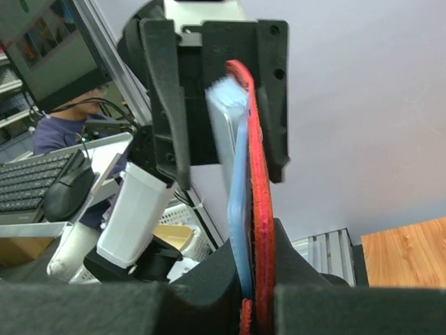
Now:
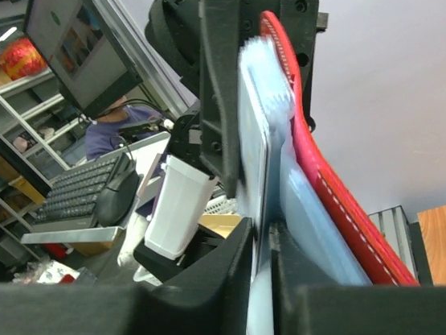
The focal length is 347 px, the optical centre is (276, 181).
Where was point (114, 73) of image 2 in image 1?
[81, 69]
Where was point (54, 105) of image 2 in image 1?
out of view
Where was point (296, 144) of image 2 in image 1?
moved
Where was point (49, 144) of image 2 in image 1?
out of view
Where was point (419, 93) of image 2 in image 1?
[370, 126]
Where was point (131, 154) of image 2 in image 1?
[87, 152]
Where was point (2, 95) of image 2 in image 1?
out of view
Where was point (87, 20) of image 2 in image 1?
[61, 12]
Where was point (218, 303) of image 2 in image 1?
on the gripper
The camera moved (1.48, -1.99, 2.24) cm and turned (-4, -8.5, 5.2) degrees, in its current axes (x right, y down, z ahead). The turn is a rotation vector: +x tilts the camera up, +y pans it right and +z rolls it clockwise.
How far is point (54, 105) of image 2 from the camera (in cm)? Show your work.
Match in image 1: out of view, so can't triangulate
Depth by eye ≈ 394.1 cm
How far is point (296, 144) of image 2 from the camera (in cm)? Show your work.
Match in image 1: it moved, so can't triangulate
Depth by eye ≈ 12.7 cm
